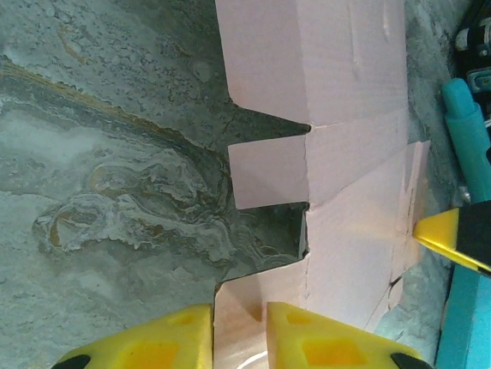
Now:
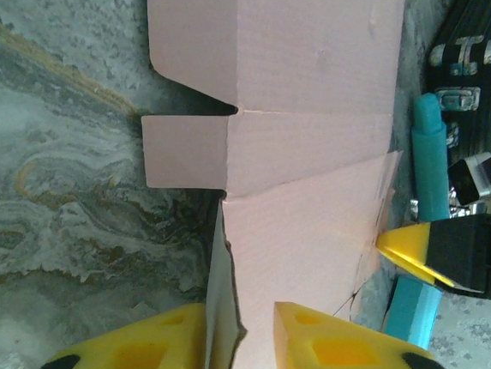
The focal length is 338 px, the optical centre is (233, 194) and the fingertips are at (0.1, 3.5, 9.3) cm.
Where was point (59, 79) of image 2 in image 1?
[110, 116]
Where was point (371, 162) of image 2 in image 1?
[398, 156]
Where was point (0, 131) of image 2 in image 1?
[79, 152]
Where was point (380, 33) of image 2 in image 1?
[390, 36]
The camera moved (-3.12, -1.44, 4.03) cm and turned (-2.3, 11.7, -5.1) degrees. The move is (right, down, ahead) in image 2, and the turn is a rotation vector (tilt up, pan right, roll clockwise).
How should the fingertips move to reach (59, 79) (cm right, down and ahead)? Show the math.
Match in image 1: (110, 116)
Lens distortion: small
With the camera's turn undone = (110, 116) rotated by (2.3, -11.7, 5.1) degrees = (32, 78)
Disparity in x = 32 − 59 = -27 px
Pixels from centre = 32 − 233 = -201 px
Depth = (focal length × move right − pixels from centre × move ahead) ÷ disparity = (338 × (-3.12) − (-201) × 4.03) ÷ (-27) = (-1054.56 − (-810.03)) ÷ (-27) = -244.53 ÷ (-27) = 9.1 cm
Right of the camera = (x − centre x) × depth ÷ focal length = (59 − 233) × 9.1 ÷ 338 = -4.7 cm
Down from the camera = (y − centre y) × depth ÷ focal length = (79 − 194) × 9.1 ÷ 338 = -3.1 cm
Offset = (right, down, depth) − fingertips = (-4.7, -3.1, 9.1) − (0.1, 3.5, 9.3) = (-4.8, -6.6, -0.2) cm
Between the fingers? no
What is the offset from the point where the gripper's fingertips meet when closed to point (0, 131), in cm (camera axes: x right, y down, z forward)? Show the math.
Match in image 1: (79, 152)
Lens distortion: small
With the camera's turn undone = (79, 152) rotated by (2.3, -11.7, 5.1) degrees = (-10, 113)
Disparity in y = 113 − 131 = -18 px
Pixels from centre = 113 − 194 = -81 px
Depth = (focal length × move down − pixels from centre × move ahead) ÷ disparity = (338 × (-1.44) − (-81) × 4.03) ÷ (-18) = (-486.72 − (-326.43)) ÷ (-18) = -160.29 ÷ (-18) = 8.9 cm
Right of the camera = (x − centre x) × depth ÷ focal length = (0 − 233) × 8.9 ÷ 338 = -6.1 cm
Down from the camera = (y − centre y) × depth ÷ focal length = (131 − 194) × 8.9 ÷ 338 = -1.7 cm
Offset = (right, down, depth) − fingertips = (-6.1, -1.7, 8.9) − (0.1, 3.5, 9.3) = (-6.2, -5.2, -0.4) cm
Between the fingers? no
